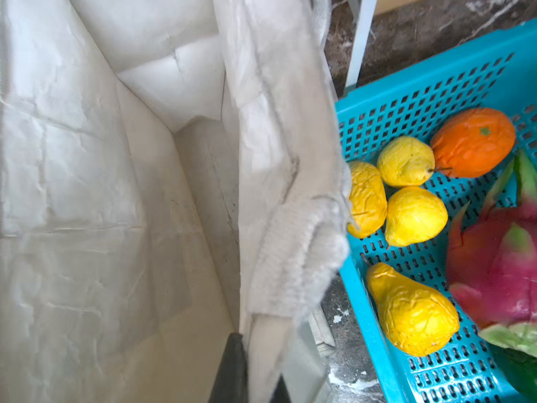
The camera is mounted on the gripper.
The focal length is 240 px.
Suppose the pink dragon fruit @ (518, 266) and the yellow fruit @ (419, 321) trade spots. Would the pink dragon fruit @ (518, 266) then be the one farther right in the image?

no

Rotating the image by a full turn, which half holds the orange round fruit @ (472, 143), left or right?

right

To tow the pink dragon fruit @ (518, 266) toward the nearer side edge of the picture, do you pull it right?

yes

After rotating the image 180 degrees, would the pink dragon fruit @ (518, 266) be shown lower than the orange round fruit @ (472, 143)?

no

